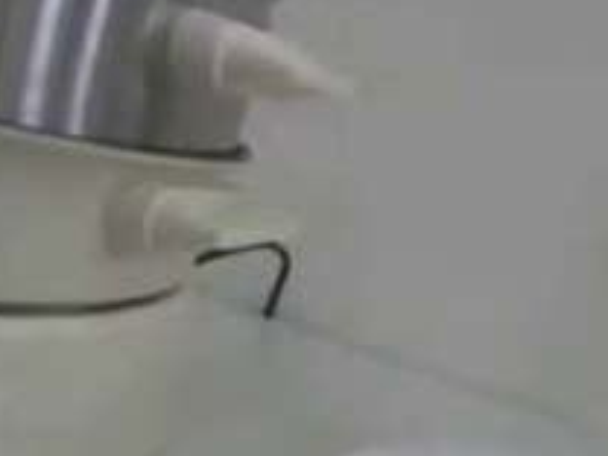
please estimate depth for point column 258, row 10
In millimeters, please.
about 386 mm
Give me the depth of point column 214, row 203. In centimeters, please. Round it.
about 36 cm
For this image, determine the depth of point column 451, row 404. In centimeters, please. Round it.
about 65 cm
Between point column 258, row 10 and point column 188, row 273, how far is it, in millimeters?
about 108 mm
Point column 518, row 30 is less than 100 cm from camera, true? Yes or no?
yes
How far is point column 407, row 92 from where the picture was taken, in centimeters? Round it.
about 72 cm
